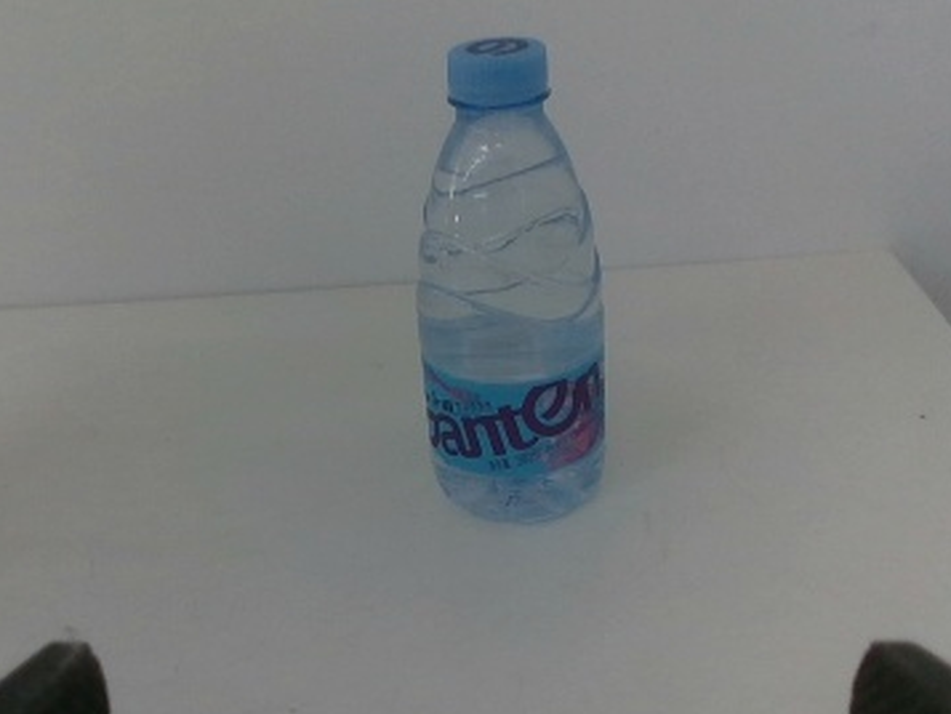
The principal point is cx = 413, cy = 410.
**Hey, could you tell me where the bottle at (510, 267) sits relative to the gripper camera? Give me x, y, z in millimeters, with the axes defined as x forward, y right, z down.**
[390, 32, -46]

